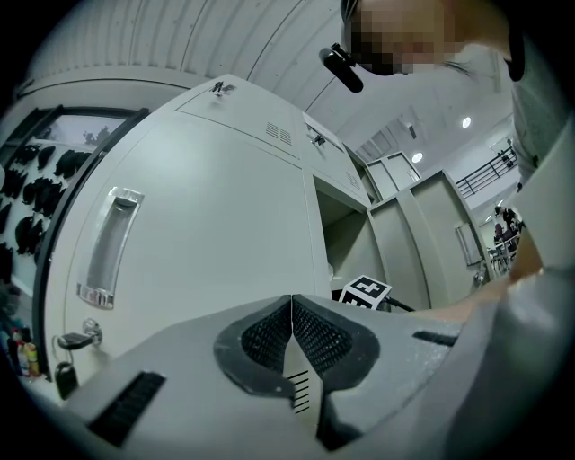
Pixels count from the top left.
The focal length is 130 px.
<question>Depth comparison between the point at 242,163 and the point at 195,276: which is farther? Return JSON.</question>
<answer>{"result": "point at 242,163"}</answer>
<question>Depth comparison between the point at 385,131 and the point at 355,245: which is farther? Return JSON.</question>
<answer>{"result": "point at 385,131"}</answer>
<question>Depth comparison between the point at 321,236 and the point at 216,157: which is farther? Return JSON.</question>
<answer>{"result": "point at 321,236"}</answer>
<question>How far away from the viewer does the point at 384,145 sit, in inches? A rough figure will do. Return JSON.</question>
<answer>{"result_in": 153}</answer>
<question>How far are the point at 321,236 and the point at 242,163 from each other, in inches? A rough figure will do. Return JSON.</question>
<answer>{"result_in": 6}</answer>
